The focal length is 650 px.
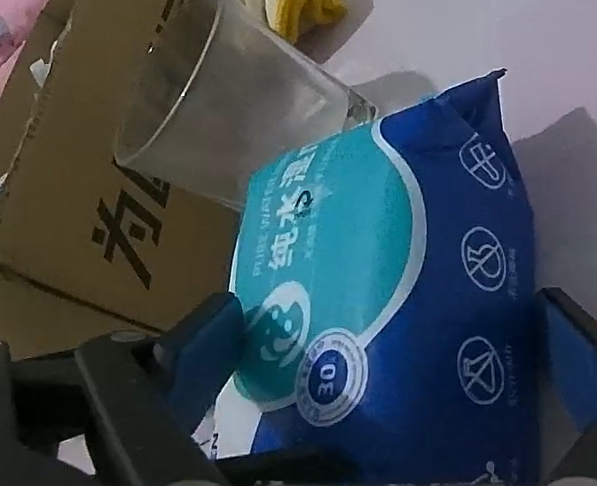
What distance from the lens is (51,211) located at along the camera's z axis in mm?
243

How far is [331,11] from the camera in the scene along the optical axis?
0.298 metres

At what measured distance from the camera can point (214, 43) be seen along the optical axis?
0.205 meters

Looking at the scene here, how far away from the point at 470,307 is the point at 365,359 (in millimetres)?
23

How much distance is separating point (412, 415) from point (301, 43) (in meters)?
0.254

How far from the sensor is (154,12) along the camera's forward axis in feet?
1.001

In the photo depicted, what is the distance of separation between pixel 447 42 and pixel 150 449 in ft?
0.659

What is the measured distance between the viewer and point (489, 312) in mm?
121

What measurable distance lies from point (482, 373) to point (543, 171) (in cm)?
8.2

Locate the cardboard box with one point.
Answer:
[106, 161]

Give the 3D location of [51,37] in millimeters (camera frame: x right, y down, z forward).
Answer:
(-206, -159, 497)

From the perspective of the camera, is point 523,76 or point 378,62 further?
point 378,62

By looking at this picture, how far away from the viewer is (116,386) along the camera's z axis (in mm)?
84

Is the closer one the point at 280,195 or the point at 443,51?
the point at 280,195

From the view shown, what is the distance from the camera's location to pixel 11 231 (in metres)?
0.230

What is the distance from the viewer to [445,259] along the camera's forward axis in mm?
121

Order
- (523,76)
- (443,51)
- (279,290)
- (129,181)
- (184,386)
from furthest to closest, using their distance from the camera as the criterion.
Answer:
(129,181) → (443,51) → (523,76) → (279,290) → (184,386)

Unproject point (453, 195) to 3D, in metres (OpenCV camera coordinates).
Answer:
(0.030, -0.009, 0.127)
